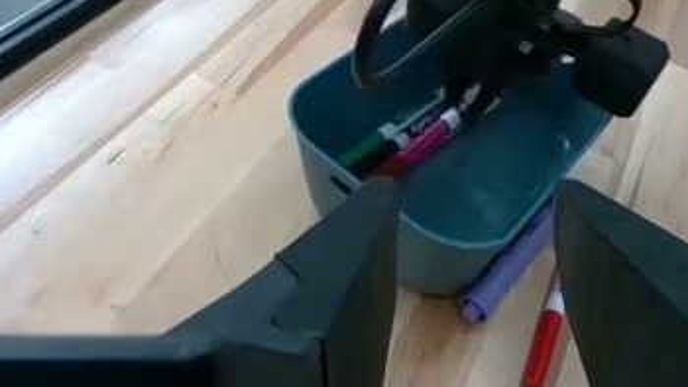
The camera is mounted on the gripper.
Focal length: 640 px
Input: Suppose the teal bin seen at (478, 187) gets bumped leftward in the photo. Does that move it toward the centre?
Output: yes
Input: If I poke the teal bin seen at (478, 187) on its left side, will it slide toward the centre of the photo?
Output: no
